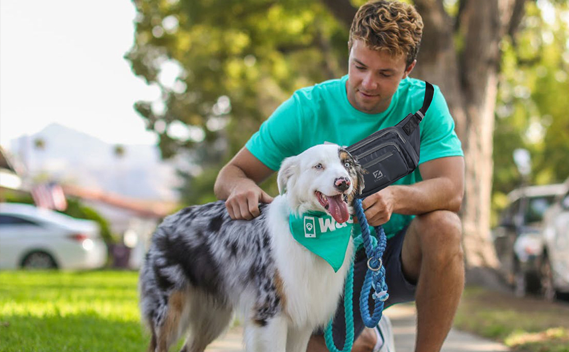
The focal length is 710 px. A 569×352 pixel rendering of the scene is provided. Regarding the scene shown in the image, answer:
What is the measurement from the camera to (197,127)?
29.6 metres

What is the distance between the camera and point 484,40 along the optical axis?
14.6 m

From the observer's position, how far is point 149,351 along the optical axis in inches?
183

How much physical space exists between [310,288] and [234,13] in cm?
1859

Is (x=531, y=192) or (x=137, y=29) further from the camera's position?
(x=137, y=29)

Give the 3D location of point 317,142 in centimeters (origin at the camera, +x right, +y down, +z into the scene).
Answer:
(21, -22, 468)

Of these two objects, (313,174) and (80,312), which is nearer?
(313,174)

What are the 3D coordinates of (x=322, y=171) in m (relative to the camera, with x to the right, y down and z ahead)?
(0.21, -0.02, 3.81)

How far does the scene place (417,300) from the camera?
455cm

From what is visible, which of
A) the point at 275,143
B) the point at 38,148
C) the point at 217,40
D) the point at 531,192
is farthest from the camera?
the point at 38,148

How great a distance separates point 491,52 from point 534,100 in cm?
2562

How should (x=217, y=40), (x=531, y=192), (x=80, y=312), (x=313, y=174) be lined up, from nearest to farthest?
(x=313, y=174)
(x=80, y=312)
(x=531, y=192)
(x=217, y=40)

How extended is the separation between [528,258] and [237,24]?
13402 millimetres

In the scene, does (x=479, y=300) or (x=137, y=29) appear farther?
(x=137, y=29)

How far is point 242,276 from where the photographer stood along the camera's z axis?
4.24 m

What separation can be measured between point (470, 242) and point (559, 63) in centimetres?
2357

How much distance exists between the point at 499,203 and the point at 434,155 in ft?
126

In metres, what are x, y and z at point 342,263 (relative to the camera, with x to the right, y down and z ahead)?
(0.33, 0.50, 4.06)

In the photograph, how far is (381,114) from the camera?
4.63 metres

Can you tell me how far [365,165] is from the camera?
4109 mm

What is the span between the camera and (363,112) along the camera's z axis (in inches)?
181

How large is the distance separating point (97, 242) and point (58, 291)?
10496 millimetres

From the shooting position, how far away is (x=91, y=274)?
17203mm
